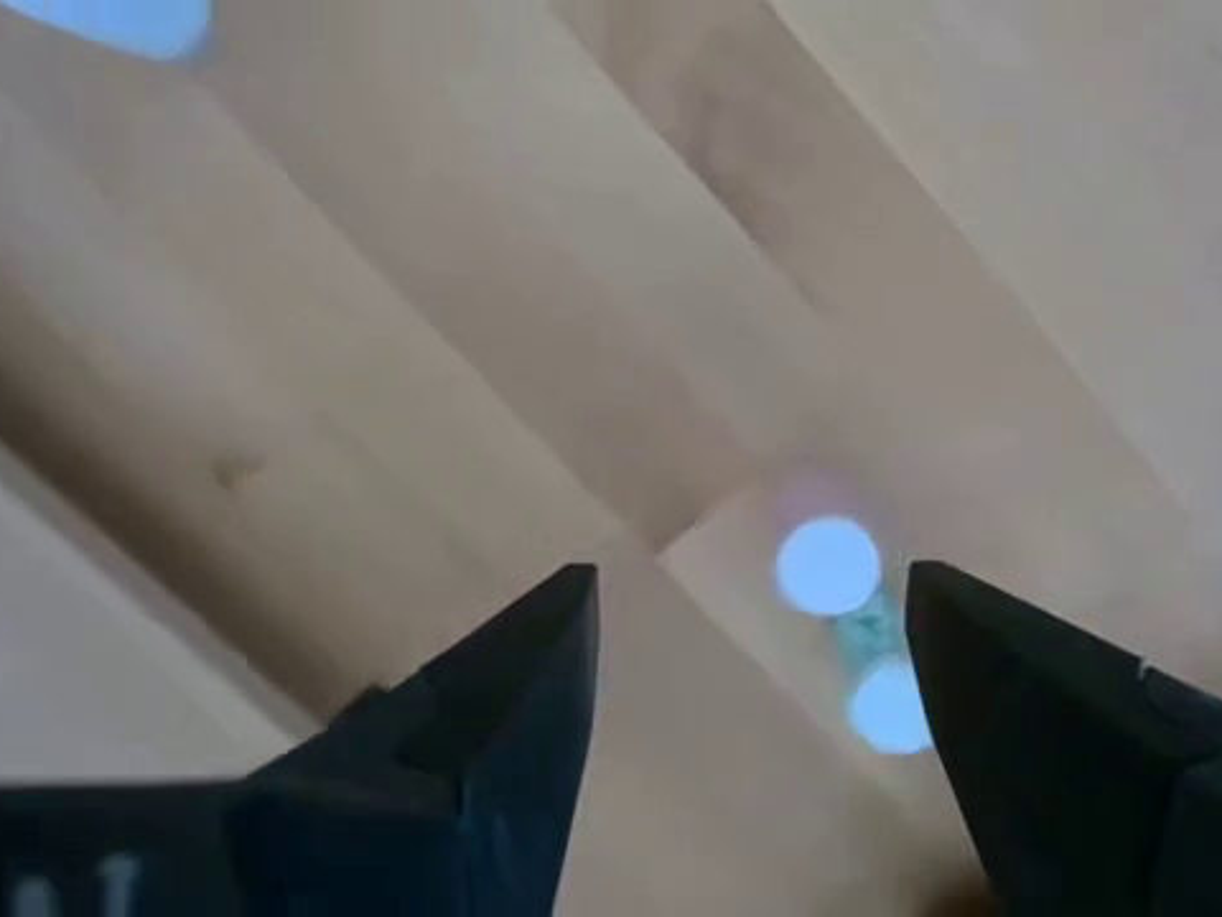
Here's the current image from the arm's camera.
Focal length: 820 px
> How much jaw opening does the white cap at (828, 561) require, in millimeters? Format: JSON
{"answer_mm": 26}
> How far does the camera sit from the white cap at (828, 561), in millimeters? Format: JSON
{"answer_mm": 210}
